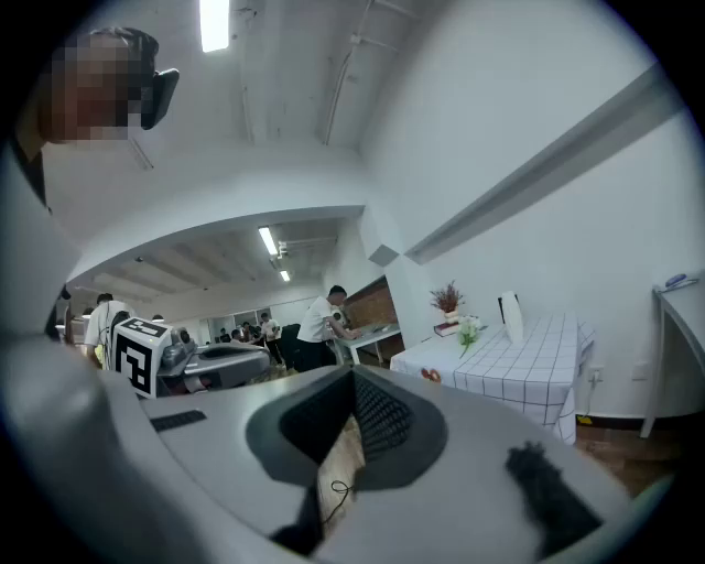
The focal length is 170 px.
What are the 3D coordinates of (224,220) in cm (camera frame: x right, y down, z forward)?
(-126.2, -58.1, 131.5)

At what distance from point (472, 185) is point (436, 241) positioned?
23.48 inches

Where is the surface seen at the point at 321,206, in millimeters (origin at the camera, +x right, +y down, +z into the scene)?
(-334, -749, 1575)

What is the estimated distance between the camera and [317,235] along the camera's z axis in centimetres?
399.3

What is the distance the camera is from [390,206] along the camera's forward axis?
159.1cm

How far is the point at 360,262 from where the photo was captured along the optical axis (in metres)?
2.869

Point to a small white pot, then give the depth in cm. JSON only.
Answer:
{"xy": [451, 317], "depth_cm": 98.9}

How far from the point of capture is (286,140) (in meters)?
1.648

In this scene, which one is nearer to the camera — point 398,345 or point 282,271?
point 398,345

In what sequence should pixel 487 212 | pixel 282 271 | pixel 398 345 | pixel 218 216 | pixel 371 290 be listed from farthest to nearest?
pixel 282 271
pixel 371 290
pixel 398 345
pixel 218 216
pixel 487 212

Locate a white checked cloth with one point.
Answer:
(518, 360)

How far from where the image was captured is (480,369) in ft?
1.424

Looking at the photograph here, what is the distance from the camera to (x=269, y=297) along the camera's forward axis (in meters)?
5.645

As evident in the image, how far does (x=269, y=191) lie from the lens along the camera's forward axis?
4.800ft

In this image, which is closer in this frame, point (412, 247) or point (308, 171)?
point (412, 247)

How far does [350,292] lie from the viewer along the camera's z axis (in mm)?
3646

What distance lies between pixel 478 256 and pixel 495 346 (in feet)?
2.233

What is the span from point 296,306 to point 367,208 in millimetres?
5005

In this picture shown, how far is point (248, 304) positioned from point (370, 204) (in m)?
5.740
